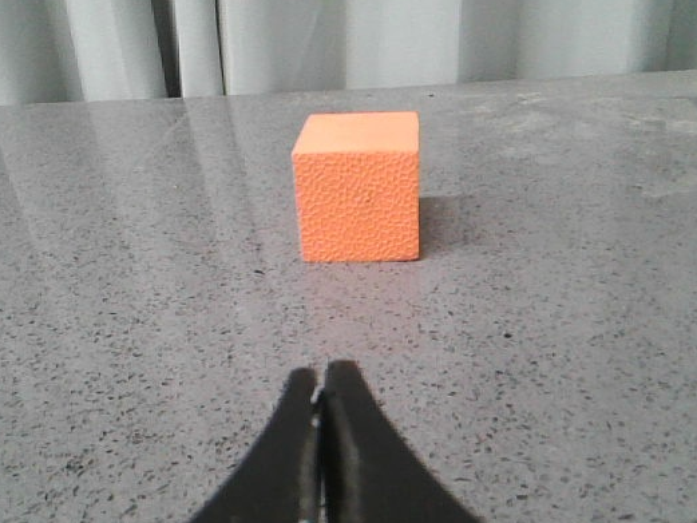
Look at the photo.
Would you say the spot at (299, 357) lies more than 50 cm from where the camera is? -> No.
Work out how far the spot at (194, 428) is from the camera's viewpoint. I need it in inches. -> Close to 9.2 in.
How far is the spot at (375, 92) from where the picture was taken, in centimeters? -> 62.3 cm from the camera.
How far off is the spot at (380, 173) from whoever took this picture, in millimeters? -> Depth: 309 mm.
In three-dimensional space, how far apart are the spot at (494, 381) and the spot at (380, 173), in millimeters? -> Just about 112 mm.
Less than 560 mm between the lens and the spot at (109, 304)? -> Yes.
